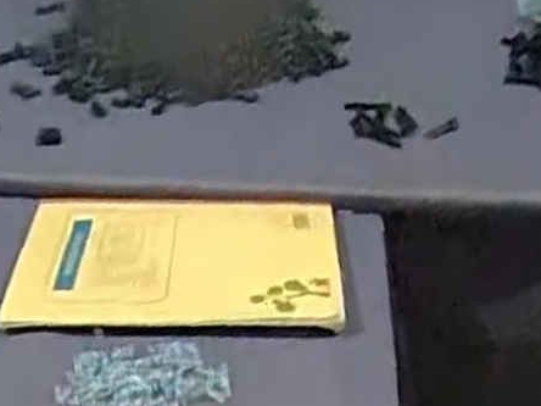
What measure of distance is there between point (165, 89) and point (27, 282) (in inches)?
12.66

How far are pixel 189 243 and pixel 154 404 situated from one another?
136mm

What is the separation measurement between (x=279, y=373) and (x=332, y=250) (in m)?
0.102

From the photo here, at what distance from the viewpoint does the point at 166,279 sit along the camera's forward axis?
23.56 inches

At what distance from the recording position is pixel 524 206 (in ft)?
2.206

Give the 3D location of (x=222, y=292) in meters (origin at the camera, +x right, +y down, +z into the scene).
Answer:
(-0.030, 0.055, 0.586)

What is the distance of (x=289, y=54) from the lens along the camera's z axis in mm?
910

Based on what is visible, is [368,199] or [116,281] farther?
[368,199]

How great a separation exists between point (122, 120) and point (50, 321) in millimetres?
298

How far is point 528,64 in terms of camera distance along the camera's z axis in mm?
905

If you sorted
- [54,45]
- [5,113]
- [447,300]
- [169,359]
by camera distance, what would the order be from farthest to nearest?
[54,45], [5,113], [447,300], [169,359]

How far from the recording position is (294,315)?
0.575m

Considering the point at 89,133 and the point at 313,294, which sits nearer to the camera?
the point at 313,294

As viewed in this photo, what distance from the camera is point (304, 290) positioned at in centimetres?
59.0

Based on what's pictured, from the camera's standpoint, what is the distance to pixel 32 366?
714mm

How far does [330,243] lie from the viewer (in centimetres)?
64.1

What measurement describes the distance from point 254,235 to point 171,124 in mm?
264

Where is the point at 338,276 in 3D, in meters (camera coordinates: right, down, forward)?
(0.042, 0.046, 0.603)

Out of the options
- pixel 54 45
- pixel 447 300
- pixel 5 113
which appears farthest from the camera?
pixel 54 45

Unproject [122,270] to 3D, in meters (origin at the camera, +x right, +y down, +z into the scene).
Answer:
(-0.095, 0.043, 0.604)

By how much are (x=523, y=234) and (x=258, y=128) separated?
48.2 cm

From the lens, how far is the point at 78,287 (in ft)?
1.945

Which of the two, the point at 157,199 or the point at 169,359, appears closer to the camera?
the point at 169,359
